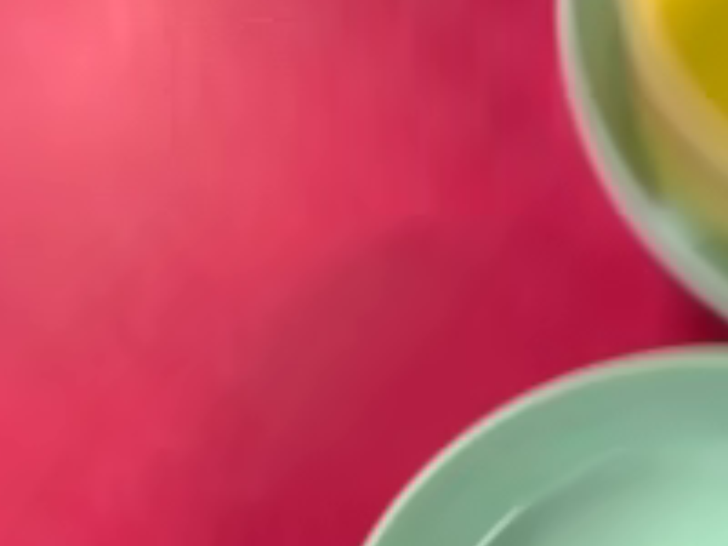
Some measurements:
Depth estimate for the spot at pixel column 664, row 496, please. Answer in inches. ~8.5 inches
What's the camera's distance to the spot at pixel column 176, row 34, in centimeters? ~24.4 centimeters
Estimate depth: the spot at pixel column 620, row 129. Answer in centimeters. ~17.3 centimeters
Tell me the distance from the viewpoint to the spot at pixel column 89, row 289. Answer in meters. ~0.239 meters
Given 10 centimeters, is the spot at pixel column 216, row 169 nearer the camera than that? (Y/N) N
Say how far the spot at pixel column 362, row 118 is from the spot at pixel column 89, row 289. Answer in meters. ~0.065 meters
